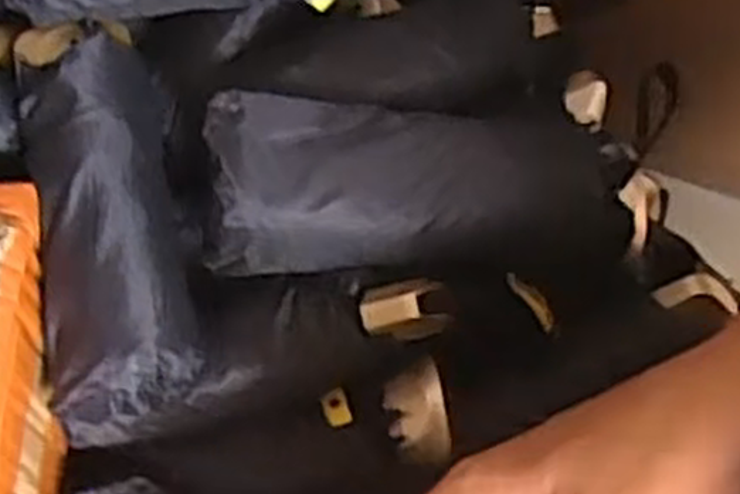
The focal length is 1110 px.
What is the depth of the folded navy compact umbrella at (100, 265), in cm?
46.4
